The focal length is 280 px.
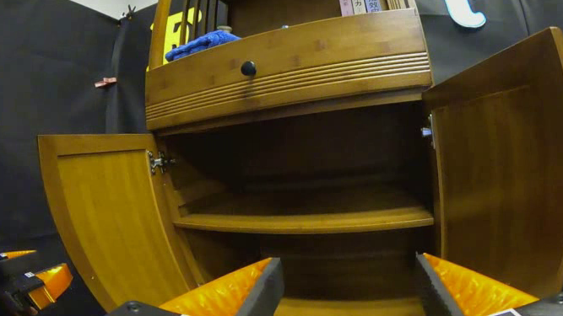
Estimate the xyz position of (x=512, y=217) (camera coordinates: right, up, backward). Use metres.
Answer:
(0.178, -0.060, -0.151)

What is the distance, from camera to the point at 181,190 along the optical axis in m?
0.628

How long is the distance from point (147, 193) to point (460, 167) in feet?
1.814

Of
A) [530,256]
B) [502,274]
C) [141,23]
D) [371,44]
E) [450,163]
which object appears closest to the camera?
[530,256]

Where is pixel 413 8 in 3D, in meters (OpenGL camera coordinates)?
(0.198, 0.272, -0.330)

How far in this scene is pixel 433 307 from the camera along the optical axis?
0.092 m

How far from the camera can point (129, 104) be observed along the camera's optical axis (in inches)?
42.33

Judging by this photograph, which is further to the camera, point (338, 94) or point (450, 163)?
point (338, 94)

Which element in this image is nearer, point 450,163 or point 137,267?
point 450,163

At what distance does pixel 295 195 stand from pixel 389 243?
1.169ft

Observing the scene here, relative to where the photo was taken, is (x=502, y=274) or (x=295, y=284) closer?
(x=502, y=274)

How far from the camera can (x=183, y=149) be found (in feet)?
2.142

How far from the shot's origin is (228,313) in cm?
9.6

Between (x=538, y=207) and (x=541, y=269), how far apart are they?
0.175 ft

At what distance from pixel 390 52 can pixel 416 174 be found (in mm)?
502

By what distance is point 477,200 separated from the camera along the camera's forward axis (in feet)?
0.727

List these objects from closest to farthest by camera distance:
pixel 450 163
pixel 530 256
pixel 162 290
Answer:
1. pixel 530 256
2. pixel 450 163
3. pixel 162 290

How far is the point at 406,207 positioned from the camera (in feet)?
1.511

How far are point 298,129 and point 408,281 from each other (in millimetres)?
600

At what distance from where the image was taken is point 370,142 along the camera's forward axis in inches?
29.91

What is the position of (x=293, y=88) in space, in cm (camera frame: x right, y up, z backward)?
(1.6, 12.6, -41.7)

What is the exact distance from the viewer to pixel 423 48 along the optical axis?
33.4 cm

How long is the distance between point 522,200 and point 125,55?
1.460 m
